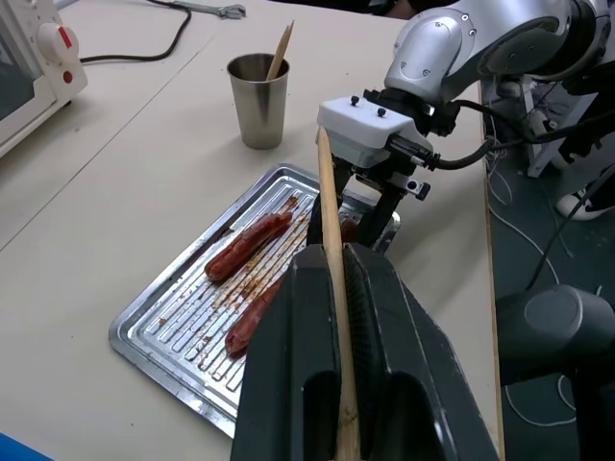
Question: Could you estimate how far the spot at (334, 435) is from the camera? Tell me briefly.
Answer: Looks like 6.3 centimeters.

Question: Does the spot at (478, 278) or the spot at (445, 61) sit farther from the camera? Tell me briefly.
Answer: Farther: the spot at (478, 278)

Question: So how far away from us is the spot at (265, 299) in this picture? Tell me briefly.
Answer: It's about 28.1 centimeters away.

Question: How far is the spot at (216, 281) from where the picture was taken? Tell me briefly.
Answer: About 30.3 centimeters.

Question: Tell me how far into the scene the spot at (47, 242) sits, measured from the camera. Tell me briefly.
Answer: Looks like 33.3 centimeters.

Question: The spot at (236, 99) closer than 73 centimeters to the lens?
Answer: Yes

